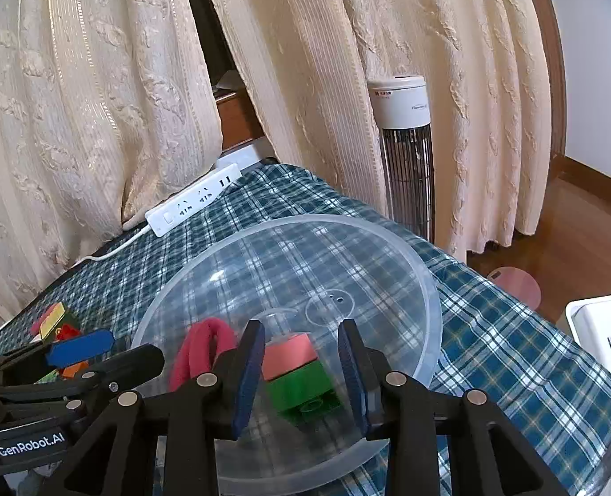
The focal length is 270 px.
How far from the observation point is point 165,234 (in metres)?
0.413

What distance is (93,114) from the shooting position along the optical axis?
1.079 ft

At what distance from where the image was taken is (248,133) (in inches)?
20.93

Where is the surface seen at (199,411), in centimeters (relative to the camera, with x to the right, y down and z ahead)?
(-2.9, 4.4, 6.1)

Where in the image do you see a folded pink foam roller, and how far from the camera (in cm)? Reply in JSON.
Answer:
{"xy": [195, 351], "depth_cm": 17.5}

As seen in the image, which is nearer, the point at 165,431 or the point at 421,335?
the point at 165,431

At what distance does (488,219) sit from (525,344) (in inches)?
40.19

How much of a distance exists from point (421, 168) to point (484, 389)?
1.702ft

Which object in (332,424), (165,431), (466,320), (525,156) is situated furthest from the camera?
(525,156)

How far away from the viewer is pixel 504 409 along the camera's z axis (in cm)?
9.9

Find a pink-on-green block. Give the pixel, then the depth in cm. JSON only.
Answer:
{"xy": [297, 377], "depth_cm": 12.9}

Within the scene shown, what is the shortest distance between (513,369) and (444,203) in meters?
0.750

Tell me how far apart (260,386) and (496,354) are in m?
0.152

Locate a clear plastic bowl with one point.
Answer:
(431, 313)

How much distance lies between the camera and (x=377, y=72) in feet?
1.525

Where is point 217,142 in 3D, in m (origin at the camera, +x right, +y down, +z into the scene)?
(-0.146, -0.177, 0.418)

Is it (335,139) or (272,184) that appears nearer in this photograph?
(272,184)

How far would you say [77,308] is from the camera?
320mm

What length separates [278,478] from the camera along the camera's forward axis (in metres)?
0.086

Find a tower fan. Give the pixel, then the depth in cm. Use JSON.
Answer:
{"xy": [406, 153], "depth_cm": 51.2}

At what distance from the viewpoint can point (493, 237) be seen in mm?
1020
